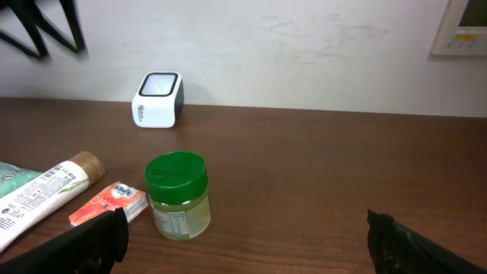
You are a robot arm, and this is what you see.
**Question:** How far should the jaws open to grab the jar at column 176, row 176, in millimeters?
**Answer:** 62 mm

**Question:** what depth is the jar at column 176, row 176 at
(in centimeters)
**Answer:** 25.7 cm

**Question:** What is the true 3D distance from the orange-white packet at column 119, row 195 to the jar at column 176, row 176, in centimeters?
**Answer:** 11.0 cm

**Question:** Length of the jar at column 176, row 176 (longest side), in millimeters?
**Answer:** 100 mm

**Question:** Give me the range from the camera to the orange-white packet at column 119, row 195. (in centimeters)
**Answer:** 31.3 cm

